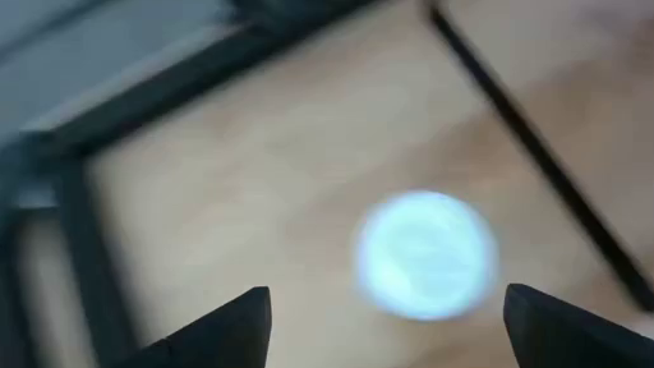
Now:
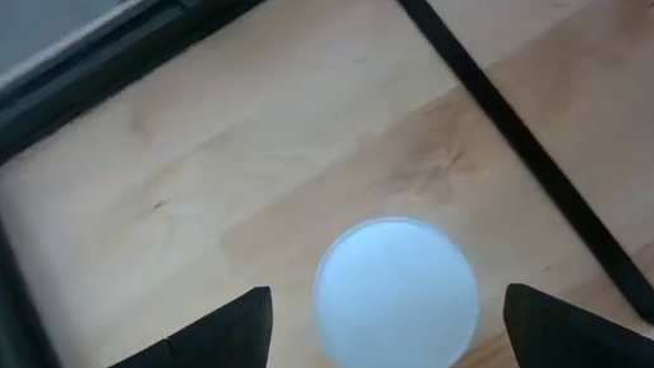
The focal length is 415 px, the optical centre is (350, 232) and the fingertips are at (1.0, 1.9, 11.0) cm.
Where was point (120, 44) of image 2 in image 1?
[210, 56]
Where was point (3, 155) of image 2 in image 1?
[106, 140]
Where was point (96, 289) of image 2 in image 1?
[172, 255]
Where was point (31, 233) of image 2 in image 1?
[126, 207]
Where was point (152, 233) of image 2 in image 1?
[222, 211]
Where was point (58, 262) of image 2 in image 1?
[144, 231]
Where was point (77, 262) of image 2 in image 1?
[159, 232]
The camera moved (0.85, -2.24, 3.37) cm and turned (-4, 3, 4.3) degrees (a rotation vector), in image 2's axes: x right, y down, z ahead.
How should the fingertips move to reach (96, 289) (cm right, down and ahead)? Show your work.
Same point in image 1: (172, 255)
Lens distortion: small
With the camera's turn undone = (172, 255) rotated by (4, -3, -4.3) degrees = (147, 241)
Disparity in x = 147 - 96 = 51 px
Pixels from centre = 147 - 350 = -203 px
Depth = (focal length * move right - pixels from centre * move ahead) / disparity = (415 * 0.85 - (-203) * 3.37) / 51 = (352.75 - (-684.11)) / 51 = 1036.86 / 51 = 20.3 cm
Right of the camera = (x - centre x) * depth / focal length = (96 - 350) * 20.3 / 415 = -12.4 cm
Down from the camera = (y - centre y) * depth / focal length = (289 - 232) * 20.3 / 415 = 2.8 cm
Offset = (right, down, depth) - fingertips = (-12.4, 2.8, 20.3) - (1.0, 1.9, 11.0) = (-13.4, 0.9, 9.3) cm
Would the fingertips close on that exact spot? no
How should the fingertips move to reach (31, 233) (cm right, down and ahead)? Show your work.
Same point in image 1: (126, 207)
Lens distortion: small
With the camera's turn undone = (126, 207) rotated by (4, -3, -4.3) degrees = (93, 195)
Disparity in x = 93 - 31 = 62 px
Pixels from centre = 93 - 350 = -257 px
Depth = (focal length * move right - pixels from centre * move ahead) / disparity = (415 * 0.85 - (-257) * 3.37) / 62 = (352.75 - (-866.09)) / 62 = 1218.84 / 62 = 19.7 cm
Right of the camera ~ -15.4 cm
Down from the camera ~ 0.0 cm
Offset = (right, down, depth) - fingertips = (-15.4, 0.0, 19.7) - (1.0, 1.9, 11.0) = (-16.4, -1.9, 8.7) cm
Would the fingertips close on that exact spot? no
